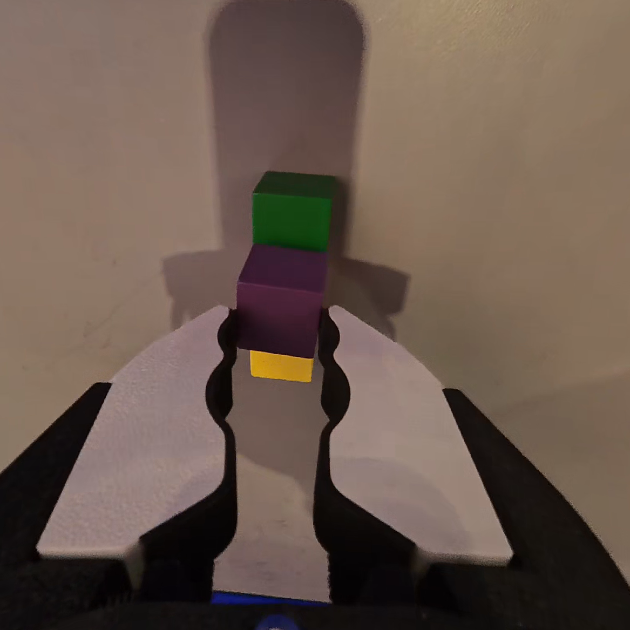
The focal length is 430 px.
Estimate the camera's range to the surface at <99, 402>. 3.3 in
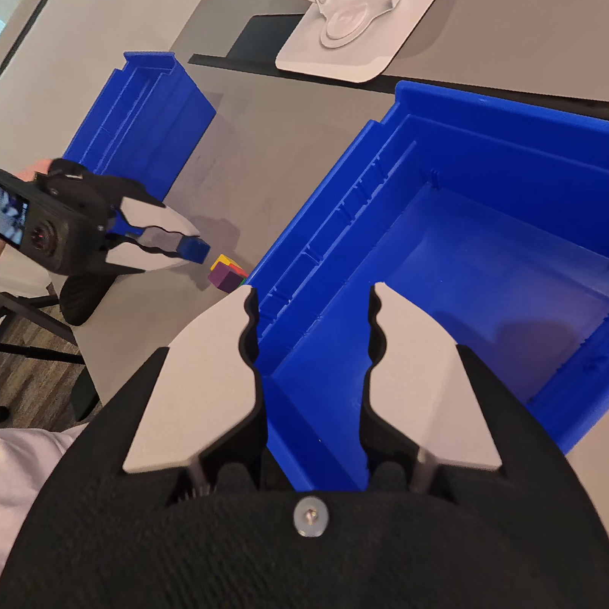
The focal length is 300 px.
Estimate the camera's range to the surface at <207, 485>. 2.7 in
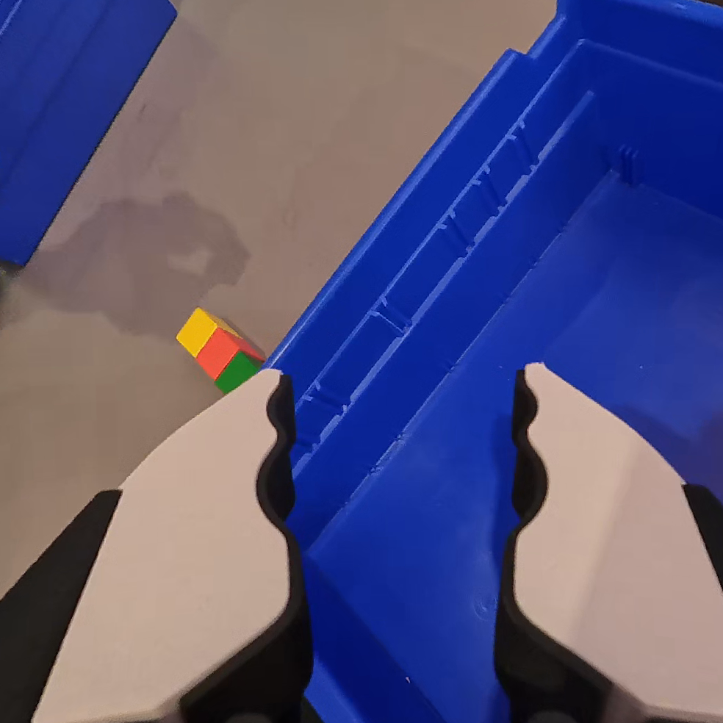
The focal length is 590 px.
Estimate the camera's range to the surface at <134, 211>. 19.8 in
